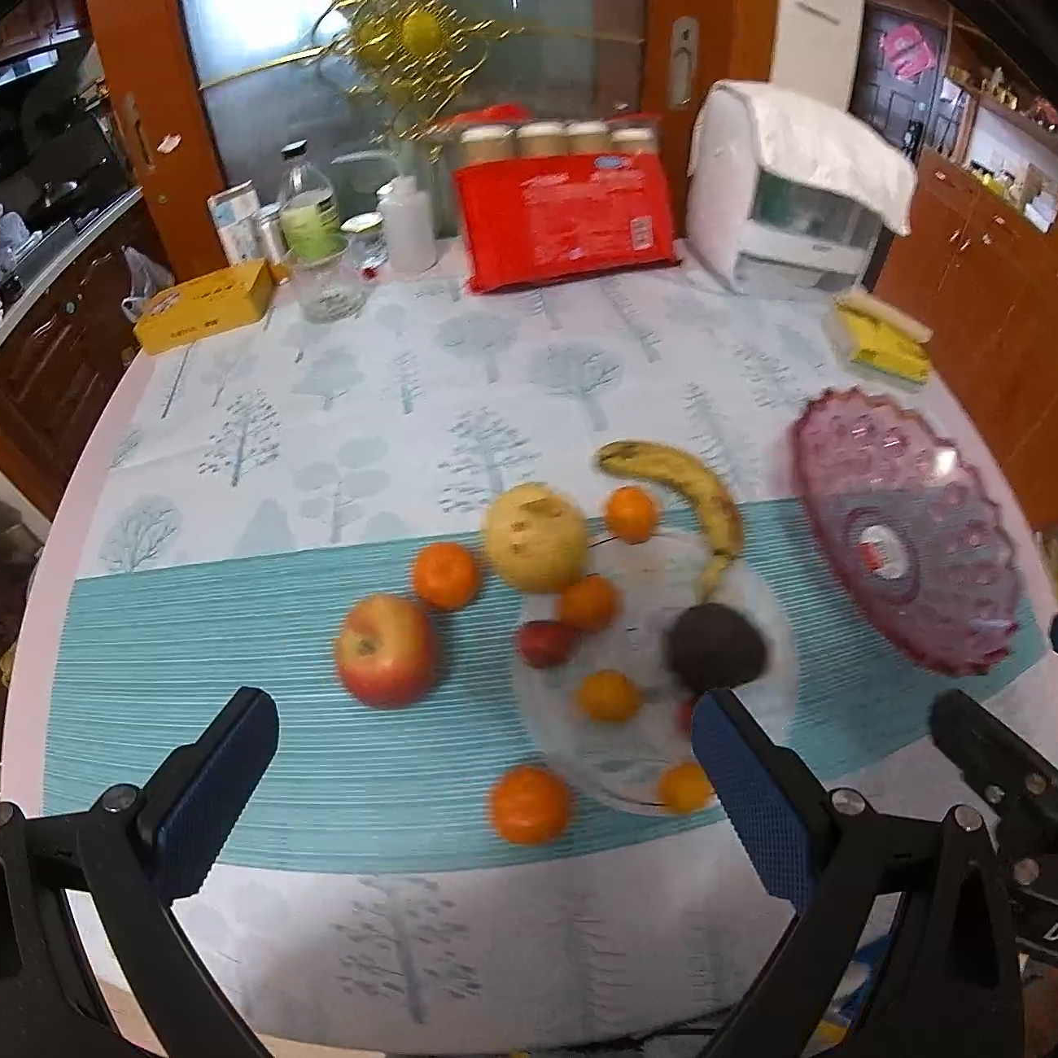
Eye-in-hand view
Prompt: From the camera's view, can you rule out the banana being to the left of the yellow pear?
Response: yes

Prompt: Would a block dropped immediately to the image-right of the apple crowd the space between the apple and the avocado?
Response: yes

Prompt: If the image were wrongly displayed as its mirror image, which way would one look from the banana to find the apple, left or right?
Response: right

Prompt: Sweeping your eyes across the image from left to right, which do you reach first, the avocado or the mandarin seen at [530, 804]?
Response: the mandarin

